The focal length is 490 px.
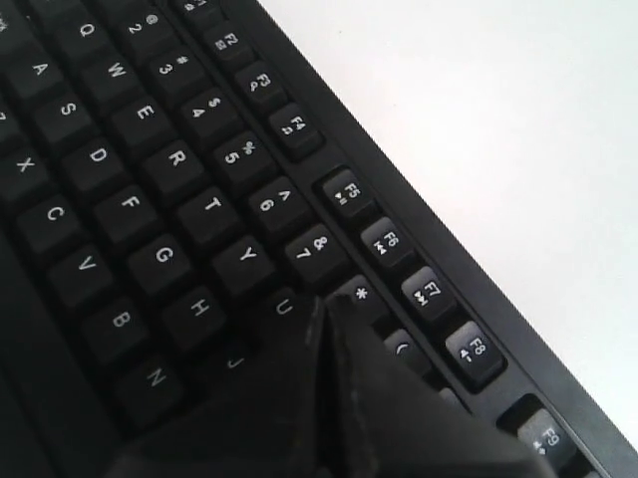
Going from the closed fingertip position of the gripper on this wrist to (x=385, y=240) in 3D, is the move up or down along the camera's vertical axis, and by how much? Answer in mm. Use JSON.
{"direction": "up", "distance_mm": 27}

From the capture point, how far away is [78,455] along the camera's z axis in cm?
12.5

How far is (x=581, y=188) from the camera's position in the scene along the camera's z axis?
0.18 m

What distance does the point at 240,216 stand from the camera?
14.8 cm

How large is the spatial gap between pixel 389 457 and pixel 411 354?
8.5 centimetres

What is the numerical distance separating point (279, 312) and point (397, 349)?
3.4 cm

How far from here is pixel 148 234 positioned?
144 millimetres

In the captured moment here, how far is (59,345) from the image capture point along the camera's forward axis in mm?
133

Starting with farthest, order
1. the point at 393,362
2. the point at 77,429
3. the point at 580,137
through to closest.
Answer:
the point at 580,137 → the point at 77,429 → the point at 393,362

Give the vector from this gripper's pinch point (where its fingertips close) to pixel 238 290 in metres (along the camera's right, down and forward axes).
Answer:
(-0.024, -0.013, 0.019)

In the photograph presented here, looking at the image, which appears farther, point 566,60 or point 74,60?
point 566,60

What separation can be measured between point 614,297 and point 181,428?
16.1 centimetres

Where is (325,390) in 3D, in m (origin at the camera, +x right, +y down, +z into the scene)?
(0.001, 0.036, 0.102)

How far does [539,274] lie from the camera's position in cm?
17.1

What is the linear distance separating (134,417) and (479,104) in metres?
0.16

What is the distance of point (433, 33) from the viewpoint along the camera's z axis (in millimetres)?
203

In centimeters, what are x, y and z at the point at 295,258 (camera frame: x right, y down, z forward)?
(-0.7, 1.2, 14.2)

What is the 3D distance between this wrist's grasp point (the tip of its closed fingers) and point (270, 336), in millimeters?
21

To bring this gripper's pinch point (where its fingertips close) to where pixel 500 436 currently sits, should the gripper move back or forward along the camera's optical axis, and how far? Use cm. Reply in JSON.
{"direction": "back", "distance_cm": 6.1}

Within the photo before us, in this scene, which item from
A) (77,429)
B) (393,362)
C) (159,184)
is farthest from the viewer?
(159,184)

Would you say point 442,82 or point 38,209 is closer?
point 38,209

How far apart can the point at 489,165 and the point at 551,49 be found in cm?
6.2

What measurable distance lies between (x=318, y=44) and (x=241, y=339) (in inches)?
4.78

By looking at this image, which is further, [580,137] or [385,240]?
[580,137]

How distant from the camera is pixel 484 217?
177 millimetres

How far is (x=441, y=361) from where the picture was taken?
136 millimetres

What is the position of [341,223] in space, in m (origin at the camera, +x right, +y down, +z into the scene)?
(0.007, 0.001, 0.148)
